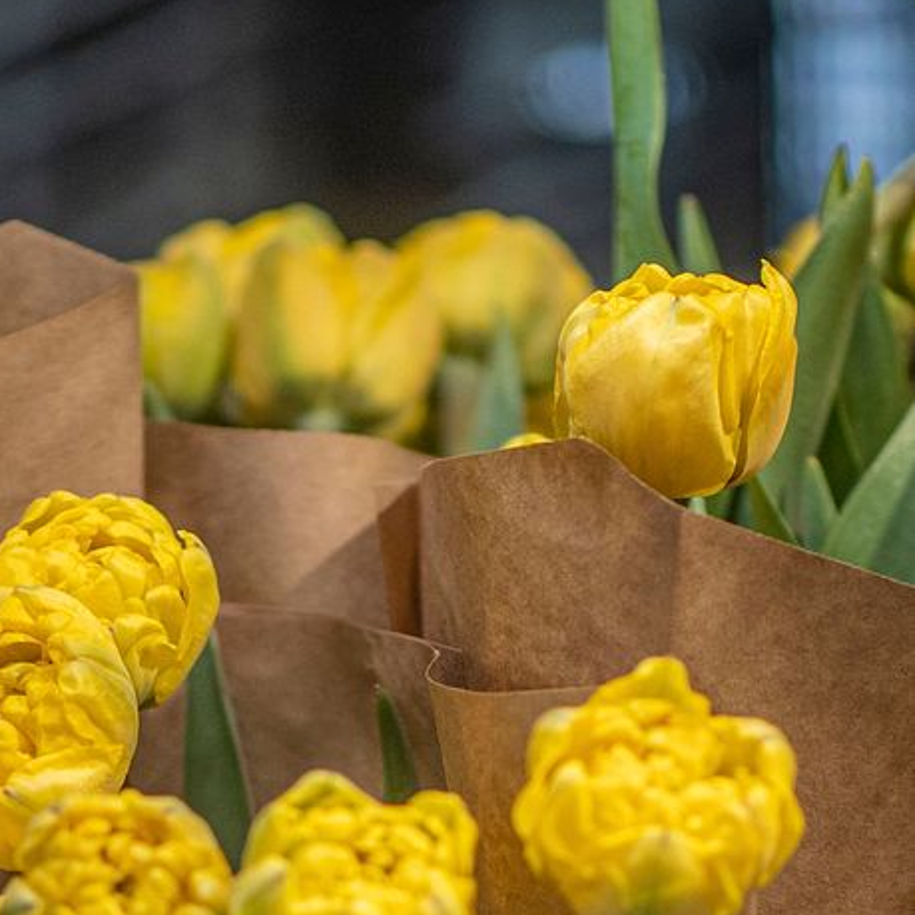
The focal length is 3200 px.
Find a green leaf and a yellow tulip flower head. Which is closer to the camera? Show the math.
Green leaf: pixel (824, 327), depth ~ 90.2 cm
Yellow tulip flower head: pixel (656, 804), depth ~ 60.5 cm
Compare the depths: 60.5 < 90.2
Answer: yellow tulip flower head
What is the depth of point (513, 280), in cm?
109.7
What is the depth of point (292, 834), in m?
0.617
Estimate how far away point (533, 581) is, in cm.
73.3
